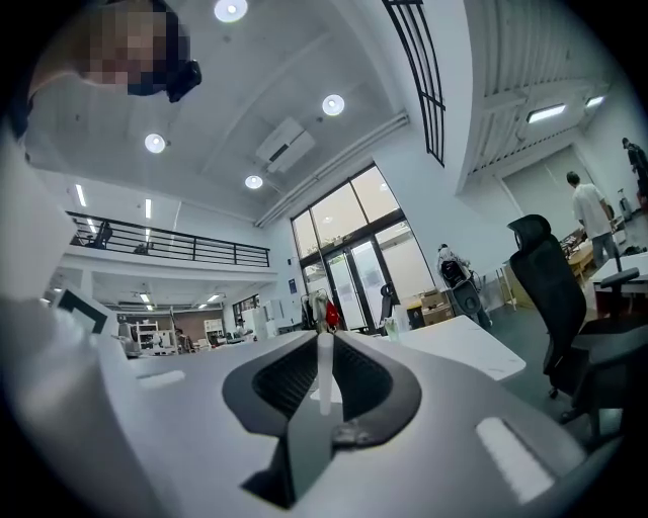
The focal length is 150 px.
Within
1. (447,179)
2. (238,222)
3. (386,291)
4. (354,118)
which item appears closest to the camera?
(386,291)

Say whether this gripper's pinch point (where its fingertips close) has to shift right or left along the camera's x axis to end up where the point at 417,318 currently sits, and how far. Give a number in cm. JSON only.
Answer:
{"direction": "right", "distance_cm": 184.3}

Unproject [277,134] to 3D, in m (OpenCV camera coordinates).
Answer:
(-1.149, -2.997, 3.038)

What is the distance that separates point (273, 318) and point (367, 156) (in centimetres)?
546.7

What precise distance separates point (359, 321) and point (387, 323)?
3.124 meters

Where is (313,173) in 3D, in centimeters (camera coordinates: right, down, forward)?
(-34.1, -240.5, 406.1)

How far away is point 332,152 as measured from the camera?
13.186ft

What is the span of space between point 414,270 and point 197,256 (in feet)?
18.198

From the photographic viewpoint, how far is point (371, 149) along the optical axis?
11.546 feet

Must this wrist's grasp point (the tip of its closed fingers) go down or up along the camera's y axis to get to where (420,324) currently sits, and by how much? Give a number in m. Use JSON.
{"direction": "down", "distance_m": 1.282}

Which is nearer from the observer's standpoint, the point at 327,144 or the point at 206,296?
the point at 327,144

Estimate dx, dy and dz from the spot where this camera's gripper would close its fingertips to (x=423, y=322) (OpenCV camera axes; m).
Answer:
(1.945, 1.231, 2.472)

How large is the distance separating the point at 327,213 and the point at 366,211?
4.138 feet

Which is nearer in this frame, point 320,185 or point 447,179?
point 447,179

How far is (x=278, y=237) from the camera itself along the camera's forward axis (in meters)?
5.293

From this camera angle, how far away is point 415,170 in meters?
2.890

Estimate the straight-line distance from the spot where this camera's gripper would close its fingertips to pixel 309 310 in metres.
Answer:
4.286

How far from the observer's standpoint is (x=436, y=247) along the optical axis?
103.07 inches

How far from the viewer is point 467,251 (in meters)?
2.253

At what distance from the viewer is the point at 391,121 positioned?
282.4 centimetres

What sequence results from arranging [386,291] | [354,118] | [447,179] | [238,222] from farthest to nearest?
[238,222] > [354,118] > [447,179] > [386,291]

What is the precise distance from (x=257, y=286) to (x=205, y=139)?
5238 millimetres

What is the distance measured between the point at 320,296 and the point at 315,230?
2.101 metres

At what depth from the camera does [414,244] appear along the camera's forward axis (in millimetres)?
3118

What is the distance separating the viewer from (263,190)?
204.58 inches

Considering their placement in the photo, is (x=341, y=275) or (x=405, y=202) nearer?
(x=405, y=202)

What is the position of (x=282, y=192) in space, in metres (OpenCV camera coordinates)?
(-1.418, -2.168, 4.814)
